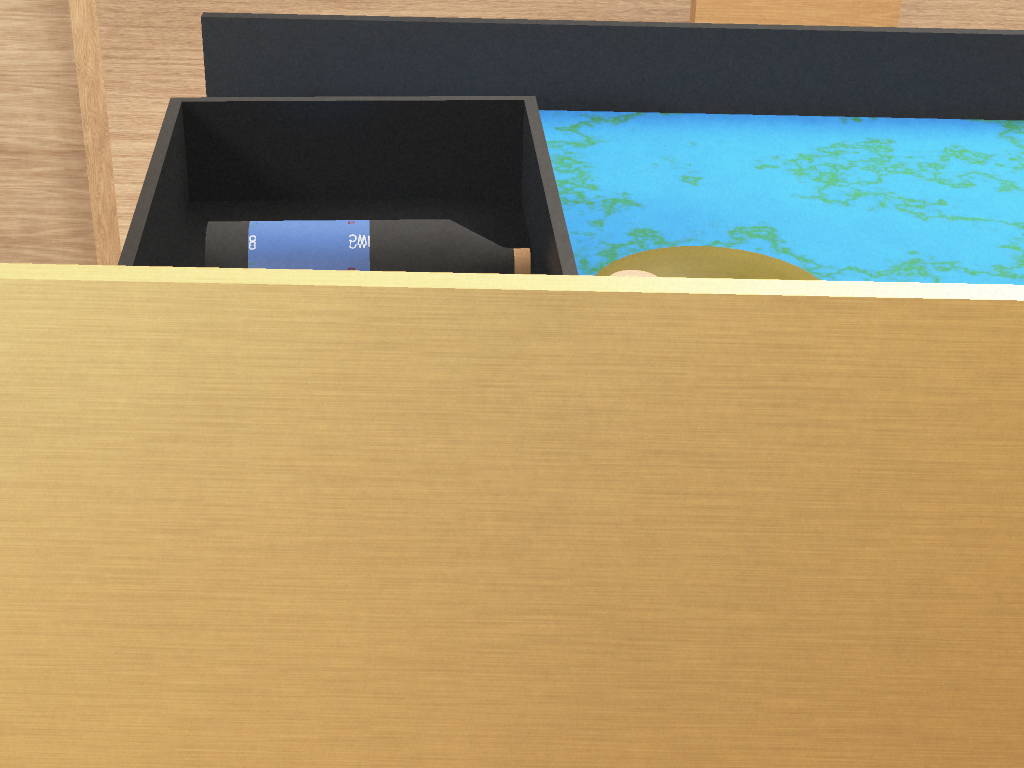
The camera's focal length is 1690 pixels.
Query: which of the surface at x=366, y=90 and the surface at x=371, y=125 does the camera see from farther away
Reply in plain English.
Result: That's the surface at x=366, y=90.
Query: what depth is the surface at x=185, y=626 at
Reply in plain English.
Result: 1.05 m or so.
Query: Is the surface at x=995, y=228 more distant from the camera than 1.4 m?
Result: Yes
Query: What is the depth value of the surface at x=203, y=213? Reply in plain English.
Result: Somewhere near 1.87 m.
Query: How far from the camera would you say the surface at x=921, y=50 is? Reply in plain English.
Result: About 2.15 m.
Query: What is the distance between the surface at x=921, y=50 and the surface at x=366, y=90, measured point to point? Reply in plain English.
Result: The distance is about 0.71 m.
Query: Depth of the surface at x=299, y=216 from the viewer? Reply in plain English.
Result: About 1.86 m.
